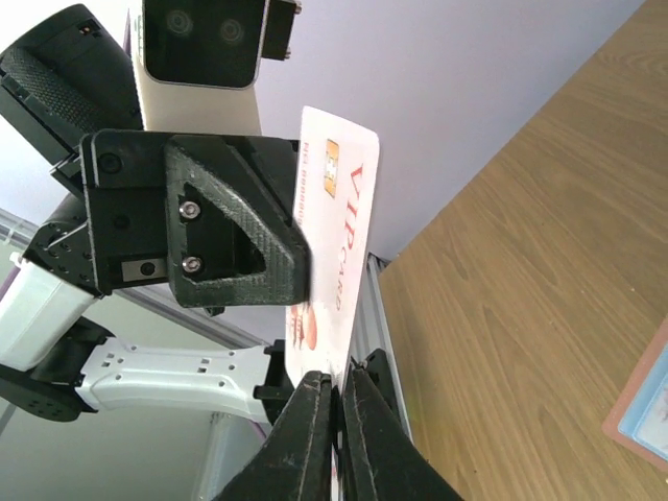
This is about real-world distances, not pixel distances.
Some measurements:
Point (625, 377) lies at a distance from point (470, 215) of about 0.289 m.
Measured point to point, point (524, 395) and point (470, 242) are 0.212 m apart.
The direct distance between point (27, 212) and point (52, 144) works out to 0.516 m.
